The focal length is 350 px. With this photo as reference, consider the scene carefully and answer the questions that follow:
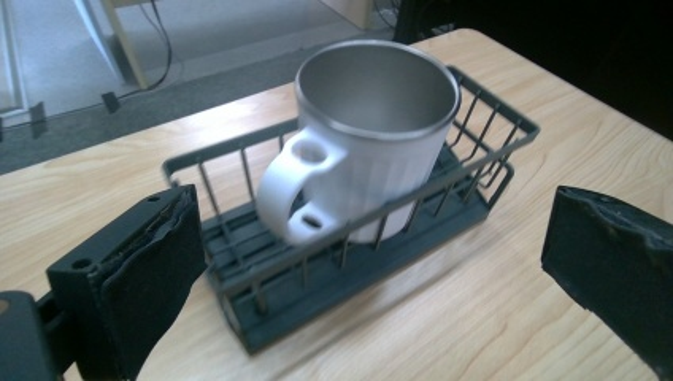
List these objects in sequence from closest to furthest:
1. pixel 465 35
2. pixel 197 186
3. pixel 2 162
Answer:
pixel 197 186 < pixel 465 35 < pixel 2 162

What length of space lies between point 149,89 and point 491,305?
1630mm

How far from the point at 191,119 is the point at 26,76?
1.692 meters

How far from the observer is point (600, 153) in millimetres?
375

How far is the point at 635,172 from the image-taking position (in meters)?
0.358

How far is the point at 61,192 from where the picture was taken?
312 millimetres

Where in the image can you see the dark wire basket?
[270, 310]

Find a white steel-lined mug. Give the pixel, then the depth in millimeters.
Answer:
(373, 135), 159 millimeters

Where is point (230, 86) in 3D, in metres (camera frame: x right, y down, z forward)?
(-0.472, -0.465, 1.532)

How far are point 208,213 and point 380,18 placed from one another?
1993 millimetres

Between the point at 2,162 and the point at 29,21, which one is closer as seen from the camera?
the point at 2,162

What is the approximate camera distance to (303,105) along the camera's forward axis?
6.72 inches

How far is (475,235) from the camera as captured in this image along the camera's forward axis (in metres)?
0.300

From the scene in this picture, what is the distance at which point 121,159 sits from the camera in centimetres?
34.1

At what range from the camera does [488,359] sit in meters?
0.238

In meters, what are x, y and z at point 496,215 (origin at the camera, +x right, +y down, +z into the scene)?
(0.146, 0.022, 0.315)

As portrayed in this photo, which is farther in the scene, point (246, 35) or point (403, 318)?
point (246, 35)

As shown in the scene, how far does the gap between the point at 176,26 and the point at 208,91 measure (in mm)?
613

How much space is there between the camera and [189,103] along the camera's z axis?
1447 millimetres
